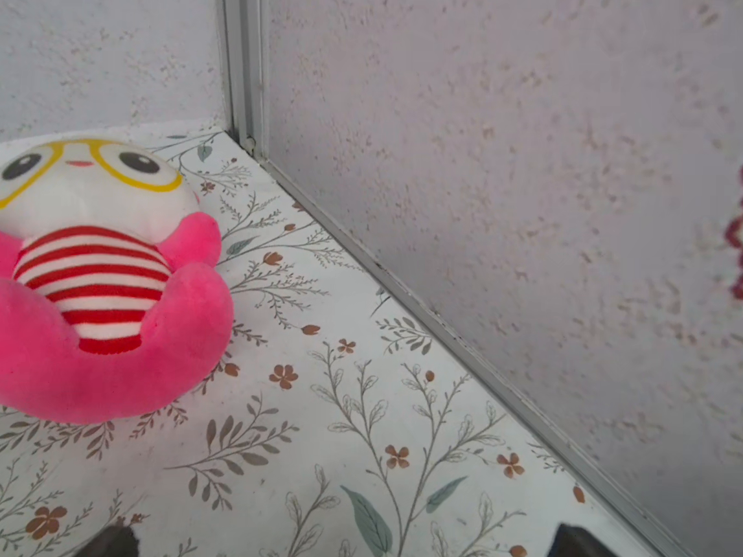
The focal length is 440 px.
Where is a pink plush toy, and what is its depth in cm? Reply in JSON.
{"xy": [89, 316], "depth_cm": 19.6}
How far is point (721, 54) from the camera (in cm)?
18.4
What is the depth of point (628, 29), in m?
0.21
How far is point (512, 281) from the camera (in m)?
0.31
